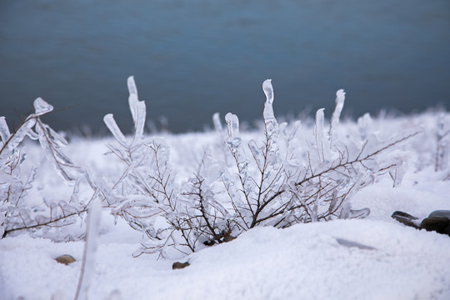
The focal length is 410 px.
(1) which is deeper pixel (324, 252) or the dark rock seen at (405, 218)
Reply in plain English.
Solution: Probably the dark rock seen at (405, 218).
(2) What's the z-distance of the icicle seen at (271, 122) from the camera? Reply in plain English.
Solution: About 0.755 meters from the camera.
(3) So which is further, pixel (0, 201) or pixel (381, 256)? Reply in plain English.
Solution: Farther: pixel (0, 201)
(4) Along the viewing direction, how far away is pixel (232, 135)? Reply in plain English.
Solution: I'd say 0.754 meters.
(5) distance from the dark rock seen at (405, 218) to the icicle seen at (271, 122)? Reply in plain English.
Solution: 0.343 meters
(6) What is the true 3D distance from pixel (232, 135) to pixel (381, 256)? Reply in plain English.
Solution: Roughly 0.324 meters in a straight line.
